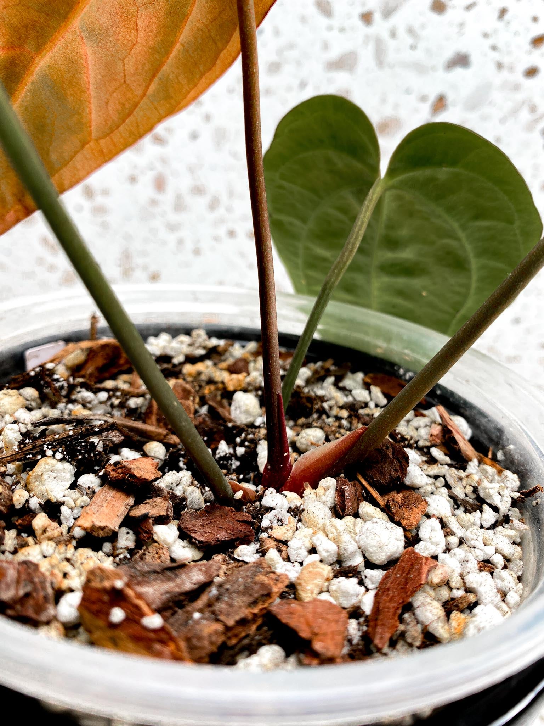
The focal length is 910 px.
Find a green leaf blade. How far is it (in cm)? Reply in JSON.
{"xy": [318, 183], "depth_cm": 27.1}
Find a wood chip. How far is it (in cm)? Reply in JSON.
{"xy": [228, 610], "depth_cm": 17.4}
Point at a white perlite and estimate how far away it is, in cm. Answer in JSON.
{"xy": [381, 541], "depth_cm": 19.8}
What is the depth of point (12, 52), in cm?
21.9
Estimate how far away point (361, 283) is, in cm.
29.5
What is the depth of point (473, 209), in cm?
25.1
